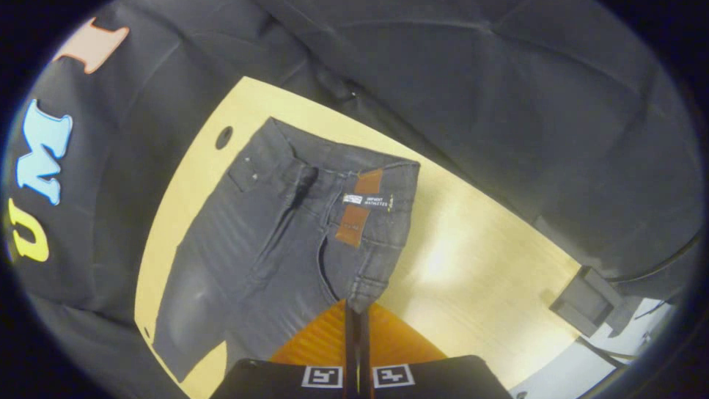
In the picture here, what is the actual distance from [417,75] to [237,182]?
0.46m

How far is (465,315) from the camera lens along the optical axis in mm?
190

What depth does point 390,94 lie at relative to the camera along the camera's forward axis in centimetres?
59.1

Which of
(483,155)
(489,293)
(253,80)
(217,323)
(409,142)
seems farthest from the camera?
(409,142)

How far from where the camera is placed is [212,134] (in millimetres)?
434

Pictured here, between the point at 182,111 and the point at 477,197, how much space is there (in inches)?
27.38

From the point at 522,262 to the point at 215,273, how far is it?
40.9 centimetres

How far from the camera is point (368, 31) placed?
1.232ft

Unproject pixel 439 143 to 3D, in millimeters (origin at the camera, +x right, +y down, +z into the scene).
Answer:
(266, -201, 686)

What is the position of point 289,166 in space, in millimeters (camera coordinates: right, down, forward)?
(-81, -47, 282)

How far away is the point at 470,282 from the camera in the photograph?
0.20 metres

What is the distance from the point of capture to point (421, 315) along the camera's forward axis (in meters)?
0.21

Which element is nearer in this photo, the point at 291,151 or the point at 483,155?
the point at 291,151

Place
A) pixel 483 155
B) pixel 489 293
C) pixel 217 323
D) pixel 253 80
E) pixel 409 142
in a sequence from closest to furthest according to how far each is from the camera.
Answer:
pixel 489 293 → pixel 217 323 → pixel 253 80 → pixel 483 155 → pixel 409 142

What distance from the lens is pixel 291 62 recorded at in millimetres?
607

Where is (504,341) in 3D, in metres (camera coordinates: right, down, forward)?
(0.156, 0.166, 0.165)

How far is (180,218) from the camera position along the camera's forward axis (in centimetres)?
40.7

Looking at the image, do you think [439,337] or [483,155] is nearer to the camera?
[439,337]

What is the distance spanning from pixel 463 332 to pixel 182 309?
48.1 cm

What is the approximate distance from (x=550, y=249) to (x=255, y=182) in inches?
14.63

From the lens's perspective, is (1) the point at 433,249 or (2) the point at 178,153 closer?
(1) the point at 433,249

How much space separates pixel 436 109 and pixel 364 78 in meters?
0.22

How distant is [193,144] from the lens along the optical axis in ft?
1.52
